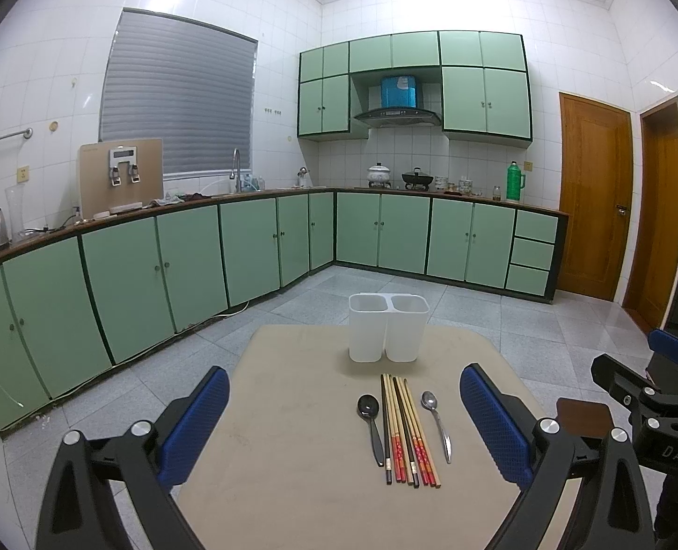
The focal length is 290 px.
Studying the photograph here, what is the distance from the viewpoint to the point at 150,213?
122.1cm

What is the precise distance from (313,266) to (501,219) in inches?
66.50

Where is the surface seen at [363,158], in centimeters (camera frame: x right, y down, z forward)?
(27.0, -129.4, 299.6)

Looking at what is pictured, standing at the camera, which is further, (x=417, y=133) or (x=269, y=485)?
(x=417, y=133)

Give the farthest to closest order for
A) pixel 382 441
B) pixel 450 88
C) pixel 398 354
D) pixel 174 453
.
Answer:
pixel 450 88, pixel 398 354, pixel 382 441, pixel 174 453

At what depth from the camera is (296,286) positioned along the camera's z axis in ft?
7.747

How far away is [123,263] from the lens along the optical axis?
112.5 centimetres

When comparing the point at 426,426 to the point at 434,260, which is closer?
the point at 426,426

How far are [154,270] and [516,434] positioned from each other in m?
1.606

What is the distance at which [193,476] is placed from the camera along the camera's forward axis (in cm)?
28.0

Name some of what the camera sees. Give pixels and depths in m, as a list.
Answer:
- metal spoon [437, 422]: 0.396 m
- beige table [298, 434]: 0.381 m
- white two-compartment holder [388, 326]: 0.529 m
- black spoon [370, 416]: 0.412 m

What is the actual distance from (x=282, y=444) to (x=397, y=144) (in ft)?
9.826

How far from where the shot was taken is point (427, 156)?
8.699 ft

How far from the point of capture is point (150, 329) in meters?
1.308

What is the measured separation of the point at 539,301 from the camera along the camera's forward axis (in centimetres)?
202.3

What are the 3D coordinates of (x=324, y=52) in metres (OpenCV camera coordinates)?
(-0.171, -2.382, 2.381)

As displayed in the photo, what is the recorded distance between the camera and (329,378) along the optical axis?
511 millimetres

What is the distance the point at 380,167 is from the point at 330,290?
1322mm
